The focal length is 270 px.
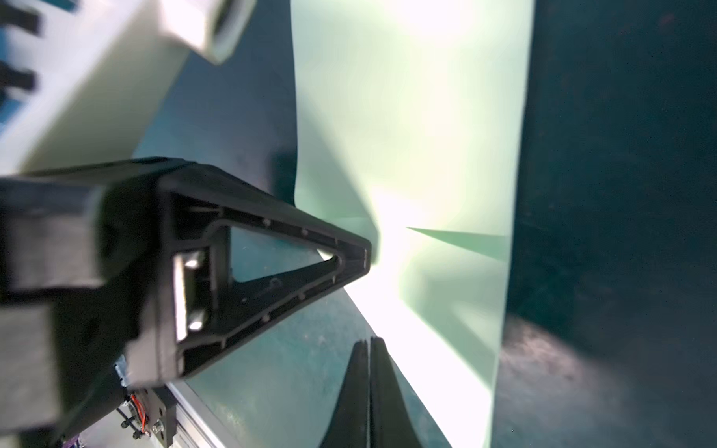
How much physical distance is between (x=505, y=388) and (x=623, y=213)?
0.073 meters

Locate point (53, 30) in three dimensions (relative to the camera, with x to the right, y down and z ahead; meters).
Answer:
(-0.084, -0.050, 0.071)

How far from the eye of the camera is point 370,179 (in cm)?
11.6

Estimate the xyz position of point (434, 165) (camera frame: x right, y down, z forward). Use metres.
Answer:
(0.029, -0.022, 0.100)

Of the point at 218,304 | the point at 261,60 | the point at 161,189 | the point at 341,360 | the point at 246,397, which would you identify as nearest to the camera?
the point at 161,189

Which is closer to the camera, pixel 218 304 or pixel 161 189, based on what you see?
pixel 161 189

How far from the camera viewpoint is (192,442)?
0.291m

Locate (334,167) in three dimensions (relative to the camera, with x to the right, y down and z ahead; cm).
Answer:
(-1.1, -2.6, 12.4)

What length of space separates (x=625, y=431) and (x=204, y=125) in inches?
9.33

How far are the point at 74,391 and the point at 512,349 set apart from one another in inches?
5.08

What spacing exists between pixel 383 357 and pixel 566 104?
0.299 ft

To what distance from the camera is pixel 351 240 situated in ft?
0.367

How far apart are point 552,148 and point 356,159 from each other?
0.234 ft

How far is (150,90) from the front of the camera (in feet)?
0.290

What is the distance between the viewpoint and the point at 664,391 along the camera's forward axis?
0.271 feet

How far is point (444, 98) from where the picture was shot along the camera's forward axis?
0.092m

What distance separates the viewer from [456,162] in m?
0.096

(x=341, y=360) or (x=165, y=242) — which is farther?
(x=341, y=360)

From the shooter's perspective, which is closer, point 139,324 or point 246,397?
point 139,324

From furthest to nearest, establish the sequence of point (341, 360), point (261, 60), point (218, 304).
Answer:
point (341, 360) → point (261, 60) → point (218, 304)

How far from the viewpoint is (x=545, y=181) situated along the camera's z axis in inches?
3.31

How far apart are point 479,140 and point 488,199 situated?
0.020 meters

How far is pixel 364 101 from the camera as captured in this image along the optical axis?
10.8 cm
